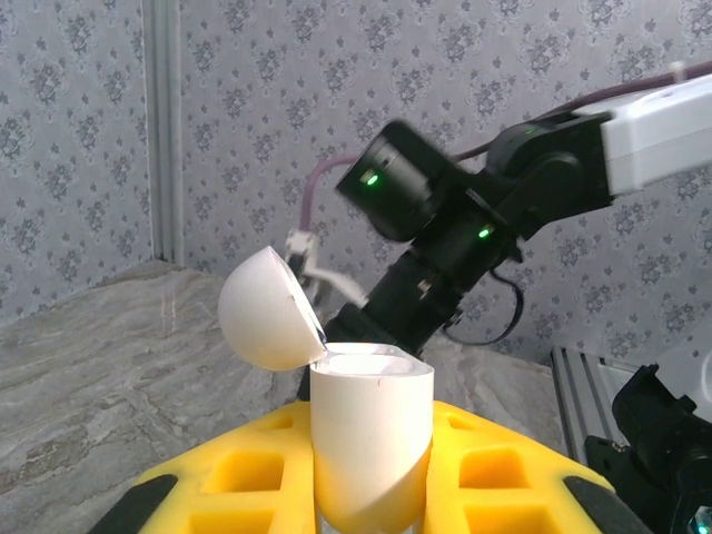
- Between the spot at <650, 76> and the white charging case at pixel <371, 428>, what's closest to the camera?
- The white charging case at pixel <371, 428>.
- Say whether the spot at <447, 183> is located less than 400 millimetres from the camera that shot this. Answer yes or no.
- Yes.
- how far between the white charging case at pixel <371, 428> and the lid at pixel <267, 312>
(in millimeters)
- 24 millimetres.
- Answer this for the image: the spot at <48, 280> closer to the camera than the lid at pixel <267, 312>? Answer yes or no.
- No.
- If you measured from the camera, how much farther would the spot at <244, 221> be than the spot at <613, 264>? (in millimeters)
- 155 millimetres.
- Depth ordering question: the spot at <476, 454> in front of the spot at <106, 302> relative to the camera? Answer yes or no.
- Yes.
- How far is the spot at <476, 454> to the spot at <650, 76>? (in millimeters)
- 674 millimetres.
